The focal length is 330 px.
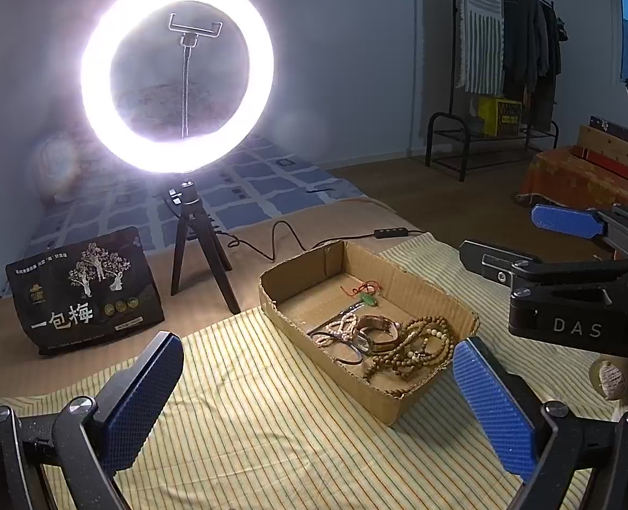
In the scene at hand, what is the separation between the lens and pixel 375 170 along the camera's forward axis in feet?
6.557

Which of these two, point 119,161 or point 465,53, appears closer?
point 119,161

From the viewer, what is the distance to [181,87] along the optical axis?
13.72 inches

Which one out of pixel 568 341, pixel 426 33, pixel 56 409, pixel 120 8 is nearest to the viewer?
pixel 568 341

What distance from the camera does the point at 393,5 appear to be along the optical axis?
1.610 meters

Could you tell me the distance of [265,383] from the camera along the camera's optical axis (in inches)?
14.66

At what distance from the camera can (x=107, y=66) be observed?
0.268 meters

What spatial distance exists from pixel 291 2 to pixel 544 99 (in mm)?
1938

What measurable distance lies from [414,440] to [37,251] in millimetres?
981

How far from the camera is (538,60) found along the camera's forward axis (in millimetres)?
1584

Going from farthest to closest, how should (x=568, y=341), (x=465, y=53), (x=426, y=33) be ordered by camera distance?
1. (x=426, y=33)
2. (x=465, y=53)
3. (x=568, y=341)

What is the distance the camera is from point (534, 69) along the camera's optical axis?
1583 mm

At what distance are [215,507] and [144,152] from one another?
40.1 cm

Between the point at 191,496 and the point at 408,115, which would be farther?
the point at 408,115

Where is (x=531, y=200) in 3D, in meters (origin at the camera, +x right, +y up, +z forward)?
(1.169, 0.285, 1.474)

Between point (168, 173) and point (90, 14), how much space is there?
1.359 metres

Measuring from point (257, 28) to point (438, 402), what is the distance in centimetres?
52.0

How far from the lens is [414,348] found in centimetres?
40.0

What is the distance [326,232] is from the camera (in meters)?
0.682

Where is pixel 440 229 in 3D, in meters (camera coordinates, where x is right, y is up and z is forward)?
(0.544, 0.107, 1.347)

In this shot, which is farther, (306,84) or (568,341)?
(306,84)

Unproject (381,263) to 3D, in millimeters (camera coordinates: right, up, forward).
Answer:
(99, -13, 482)

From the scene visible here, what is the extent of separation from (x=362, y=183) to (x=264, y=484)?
1.722m
